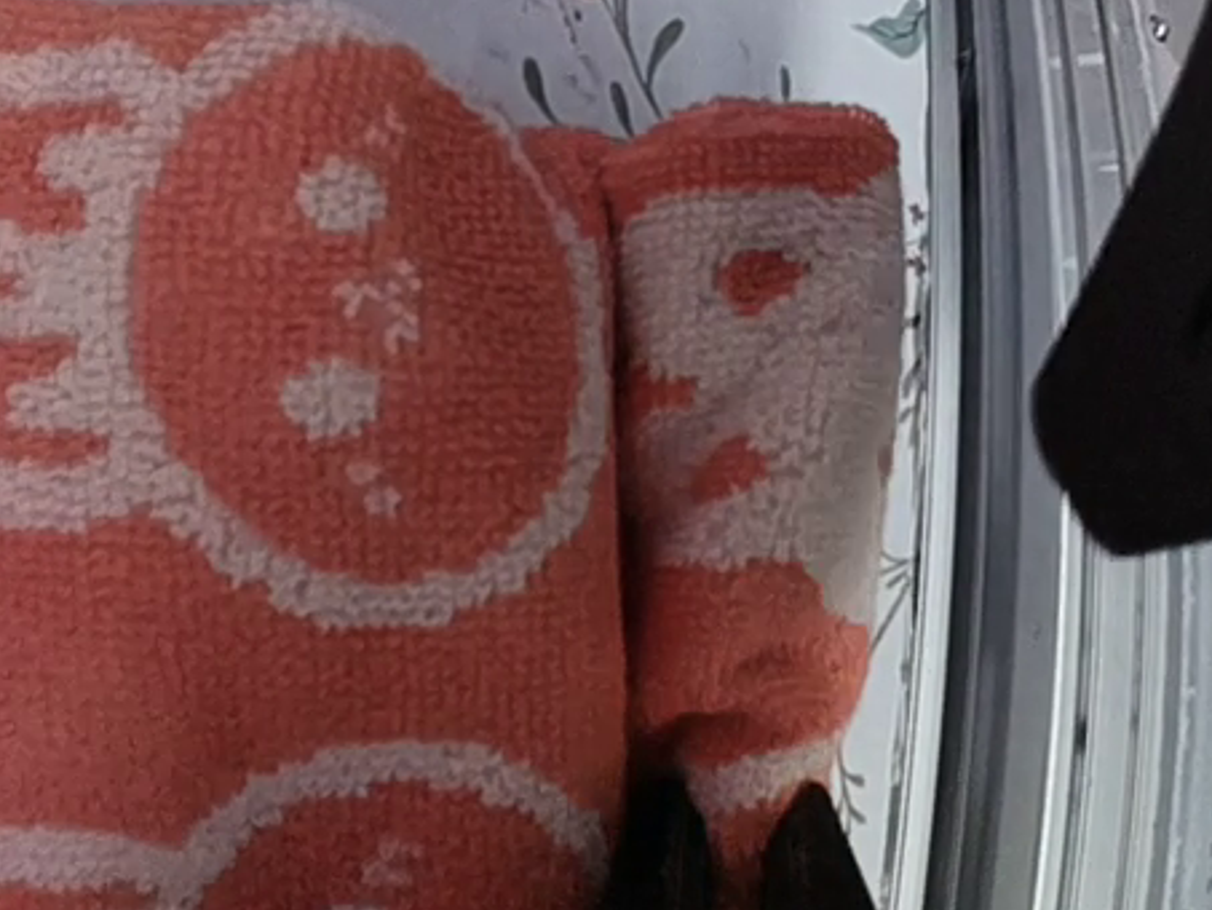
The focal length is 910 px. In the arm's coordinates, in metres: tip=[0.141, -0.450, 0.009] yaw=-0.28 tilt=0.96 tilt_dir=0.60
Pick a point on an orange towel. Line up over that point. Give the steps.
Orange towel: at (284, 678)
Where the gripper would land: (678, 802)
Gap right in the picture ~ -0.051 m
Gap up in the picture ~ 0.020 m
Picture right, in the arm's axes = (cos(yaw), sin(yaw)) = (cos(-0.28), sin(-0.28)) = (0.961, -0.276)
Picture up, in the arm's axes = (-sin(yaw), cos(yaw)) = (0.276, 0.961)
Move = gap right * picture right + gap up * picture up = -0.051 * (0.961, -0.276) + 0.020 * (0.276, 0.961) = (-0.043, 0.033) m
New position = tip + move = (0.141, -0.450) + (-0.043, 0.033) = (0.098, -0.417) m
Distance to move = sqrt((-0.043)**2 + 0.033**2) = 0.054 m
Lined up already (within 0.02 m)? 0.054 >= 0.02, so no
